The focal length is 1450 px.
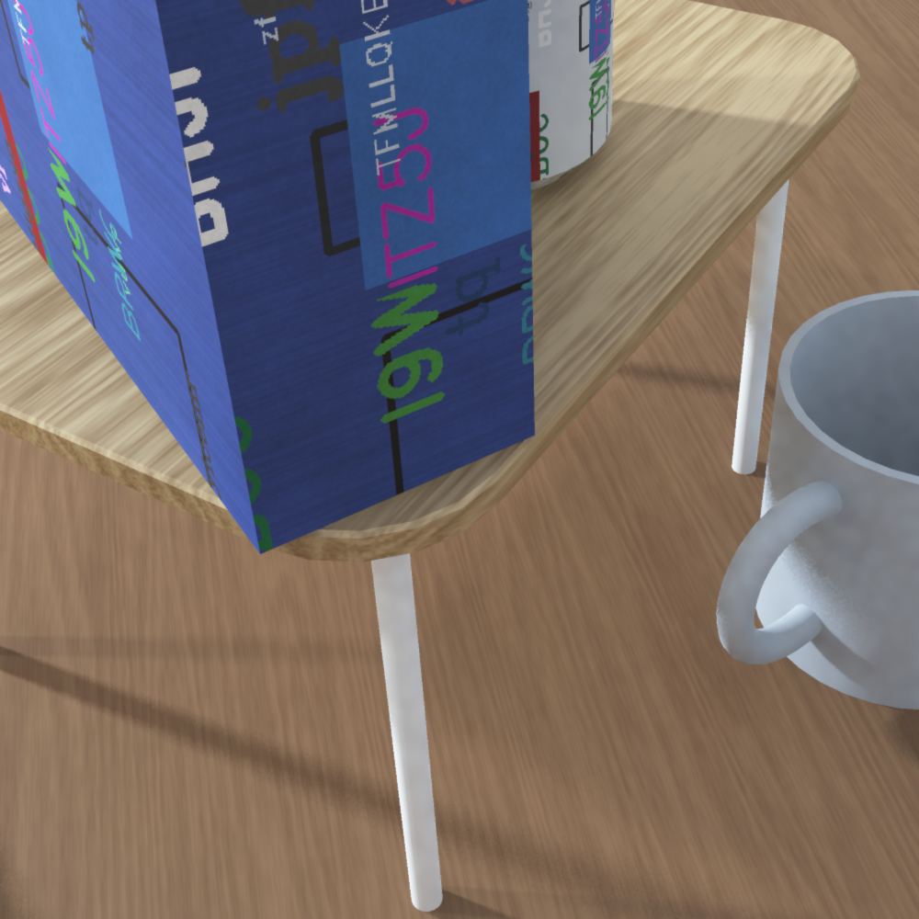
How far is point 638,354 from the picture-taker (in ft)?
1.80

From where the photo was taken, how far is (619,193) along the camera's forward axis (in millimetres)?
351

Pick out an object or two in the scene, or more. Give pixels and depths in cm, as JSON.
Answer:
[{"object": "mug", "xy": [850, 505], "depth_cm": 37.9}]

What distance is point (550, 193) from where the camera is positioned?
0.35 meters

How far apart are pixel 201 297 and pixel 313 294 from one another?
0.02 m

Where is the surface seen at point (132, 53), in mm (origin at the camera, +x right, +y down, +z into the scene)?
(-48, -59, 212)

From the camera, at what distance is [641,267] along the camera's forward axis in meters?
0.33

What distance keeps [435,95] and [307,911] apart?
231 mm

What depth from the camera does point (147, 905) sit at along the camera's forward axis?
37.8cm

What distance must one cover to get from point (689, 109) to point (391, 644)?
16.8 centimetres

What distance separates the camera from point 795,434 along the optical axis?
15.27 inches

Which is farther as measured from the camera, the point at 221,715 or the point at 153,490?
the point at 221,715

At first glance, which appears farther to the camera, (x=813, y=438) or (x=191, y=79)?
(x=813, y=438)

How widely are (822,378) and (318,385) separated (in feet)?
0.76

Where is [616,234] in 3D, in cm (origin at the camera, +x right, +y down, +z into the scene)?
(3.6, -5.2, 33.7)

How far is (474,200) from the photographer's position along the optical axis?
9.50 inches

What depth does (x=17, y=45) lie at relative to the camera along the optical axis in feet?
0.91

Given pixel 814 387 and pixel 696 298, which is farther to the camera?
pixel 696 298
